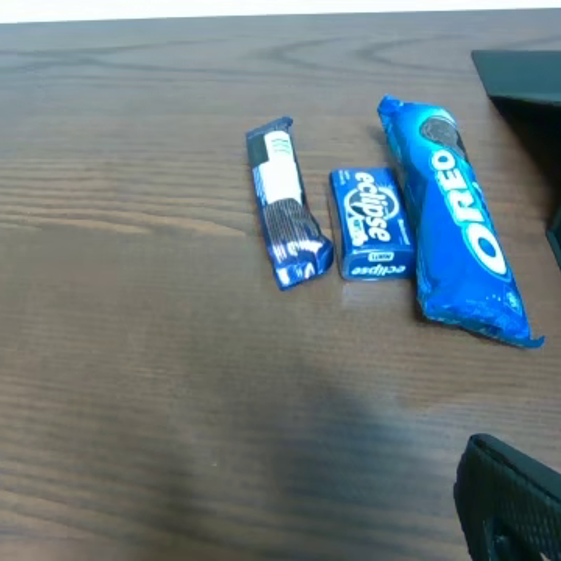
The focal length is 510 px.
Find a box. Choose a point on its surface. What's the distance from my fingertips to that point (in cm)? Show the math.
Where the fingertips would meet: pixel (215, 460), depth ≈ 9.5 cm
Box: pixel (374, 242), depth ≈ 27.2 cm
Ahead = object depth - fingertip depth = 27.2 - 9.5 = 17.7 cm
Right of the fingertips ≈ 8.4 cm
Down from the fingertips ≈ -5.5 cm
Straight-line distance = sqrt(ahead^2 + right^2 + down^2) = sqrt(17.7^2 + 8.4^2 + (-5.5)^2) = 20.3 cm
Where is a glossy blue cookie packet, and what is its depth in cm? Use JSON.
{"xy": [468, 287], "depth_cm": 23.3}
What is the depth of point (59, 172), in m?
0.377
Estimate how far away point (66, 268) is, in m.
0.308
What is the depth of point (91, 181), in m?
0.366
